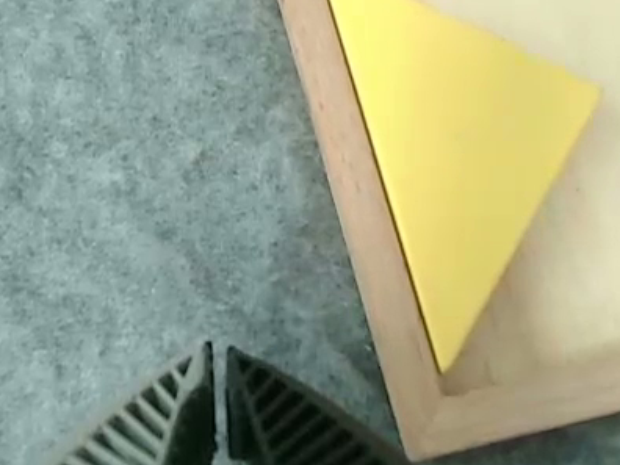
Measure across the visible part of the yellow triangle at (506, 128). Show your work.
Actual size ≈ 4.3 cm
Opposite edges: (378, 166), (596, 102)
Apparent size = √((596 − 378)² + (166 − 102)²) = 227 px
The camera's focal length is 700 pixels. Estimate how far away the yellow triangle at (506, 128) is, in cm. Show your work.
Depth = focal length × actual size / apparent size = 700 × 4.3 / 227 = 13.3 cm
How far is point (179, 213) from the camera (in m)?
0.147
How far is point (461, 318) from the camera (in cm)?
13.0
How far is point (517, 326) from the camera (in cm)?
13.5
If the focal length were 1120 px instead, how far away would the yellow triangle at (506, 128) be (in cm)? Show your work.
Depth = focal length × actual size / apparent size = 1120 × 4.3 / 227 = 21.2 cm
